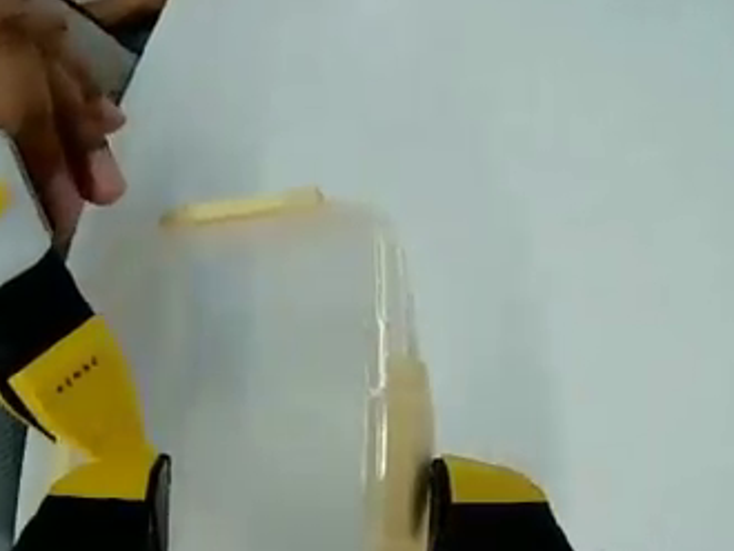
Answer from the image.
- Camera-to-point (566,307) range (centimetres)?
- Depth: 19.6 cm.
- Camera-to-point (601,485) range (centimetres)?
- Depth: 16.0 cm.
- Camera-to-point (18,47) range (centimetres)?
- Depth: 8.4 cm.
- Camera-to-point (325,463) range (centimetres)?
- Depth: 18.5 cm.
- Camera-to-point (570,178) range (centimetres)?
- Depth: 22.4 cm.
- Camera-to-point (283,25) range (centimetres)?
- Depth: 33.3 cm.
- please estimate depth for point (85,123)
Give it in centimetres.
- Point (85,123) sits about 11.3 cm away.
